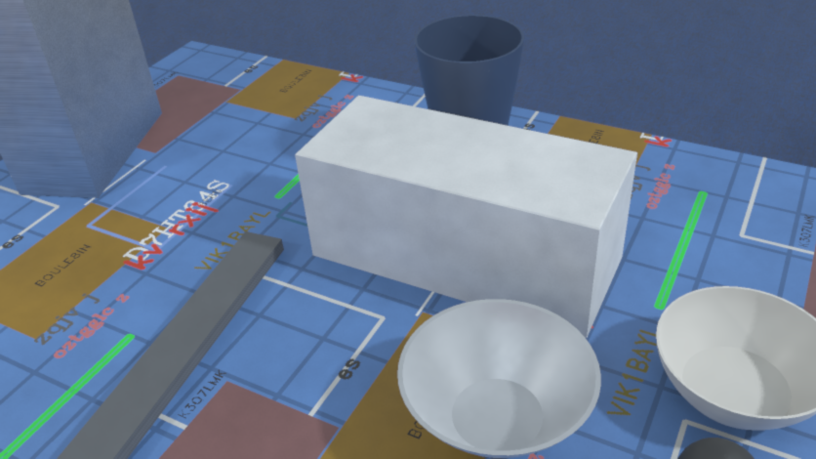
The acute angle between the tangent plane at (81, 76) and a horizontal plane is 90 deg.
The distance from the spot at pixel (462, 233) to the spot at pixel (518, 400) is 10.1 cm.
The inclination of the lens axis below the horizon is 39 deg.
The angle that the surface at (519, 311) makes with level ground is 62 deg.
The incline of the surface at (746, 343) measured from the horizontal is 51 deg.
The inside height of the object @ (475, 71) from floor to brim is 10.1 cm.
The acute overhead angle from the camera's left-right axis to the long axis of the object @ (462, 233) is 27 deg.
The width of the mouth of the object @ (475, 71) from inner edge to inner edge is 7.4 cm.
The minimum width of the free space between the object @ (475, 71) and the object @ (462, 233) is 3.1 cm.
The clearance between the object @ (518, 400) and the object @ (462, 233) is 2.5 cm.
